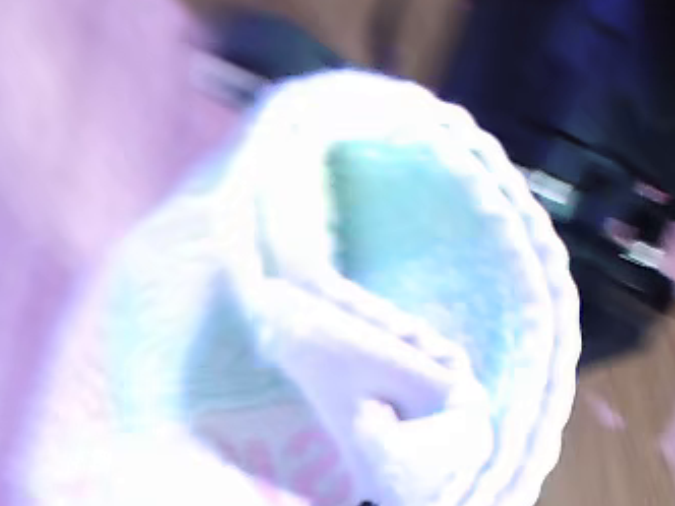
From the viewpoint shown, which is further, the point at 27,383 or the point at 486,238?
the point at 27,383

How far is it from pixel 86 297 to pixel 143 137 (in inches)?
2.06

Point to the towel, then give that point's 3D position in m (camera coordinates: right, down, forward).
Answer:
(407, 295), at (0.011, 0.007, 0.143)

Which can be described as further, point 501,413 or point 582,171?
point 582,171

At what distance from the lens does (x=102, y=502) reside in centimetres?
19.8

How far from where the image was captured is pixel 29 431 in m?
0.20

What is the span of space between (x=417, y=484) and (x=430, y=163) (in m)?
0.05

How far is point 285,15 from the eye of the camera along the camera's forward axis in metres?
0.30

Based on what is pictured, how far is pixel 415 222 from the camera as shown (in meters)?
0.14

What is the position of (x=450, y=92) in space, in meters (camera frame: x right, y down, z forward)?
(0.026, -0.036, 0.210)

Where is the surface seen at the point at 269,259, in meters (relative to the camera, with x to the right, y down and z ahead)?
(-0.010, 0.001, 0.134)

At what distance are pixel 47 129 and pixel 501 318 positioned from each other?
0.476 feet

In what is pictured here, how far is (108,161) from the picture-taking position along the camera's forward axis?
24.3cm

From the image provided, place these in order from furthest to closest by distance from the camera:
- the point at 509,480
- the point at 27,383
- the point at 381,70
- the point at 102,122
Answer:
the point at 381,70
the point at 102,122
the point at 27,383
the point at 509,480

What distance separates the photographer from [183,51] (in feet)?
0.90

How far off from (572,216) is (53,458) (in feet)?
0.42

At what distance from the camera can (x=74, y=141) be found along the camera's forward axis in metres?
0.24

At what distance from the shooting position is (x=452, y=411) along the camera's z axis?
0.410 ft
